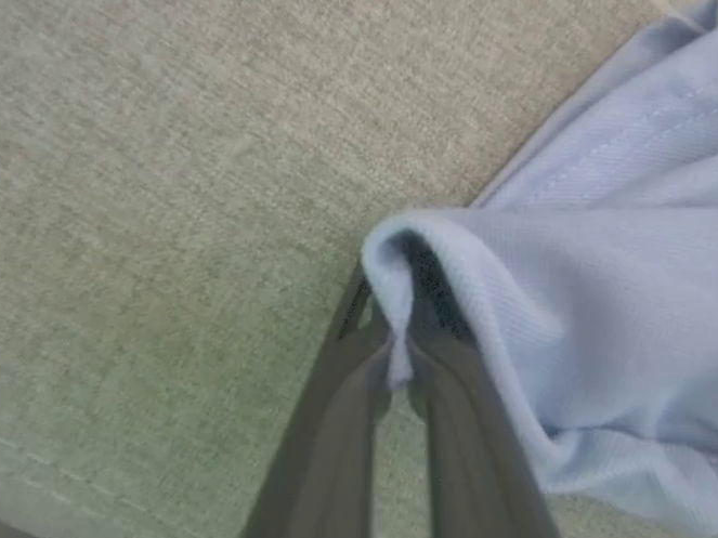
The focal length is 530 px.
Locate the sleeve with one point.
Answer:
[556,210]

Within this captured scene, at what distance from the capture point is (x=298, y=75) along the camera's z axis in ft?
0.338

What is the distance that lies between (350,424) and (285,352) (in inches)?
1.54

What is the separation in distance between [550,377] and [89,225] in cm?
9.1

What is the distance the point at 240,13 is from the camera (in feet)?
0.329

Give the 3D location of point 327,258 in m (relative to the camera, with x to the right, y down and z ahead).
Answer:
(-0.006, -0.002, 0.106)

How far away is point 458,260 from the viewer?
0.281ft

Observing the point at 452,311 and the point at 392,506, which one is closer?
the point at 452,311

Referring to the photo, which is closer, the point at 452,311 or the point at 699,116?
the point at 452,311

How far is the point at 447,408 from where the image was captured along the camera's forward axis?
71mm

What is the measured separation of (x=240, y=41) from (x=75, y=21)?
0.030 meters

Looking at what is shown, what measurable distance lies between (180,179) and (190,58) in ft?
0.076

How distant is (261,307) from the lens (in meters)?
0.105

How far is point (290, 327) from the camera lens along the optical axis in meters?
0.106

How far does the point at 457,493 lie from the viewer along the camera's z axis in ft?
0.206

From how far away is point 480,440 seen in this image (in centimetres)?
6.6

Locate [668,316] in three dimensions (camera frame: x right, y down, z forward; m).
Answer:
(0.057, 0.009, 0.095)
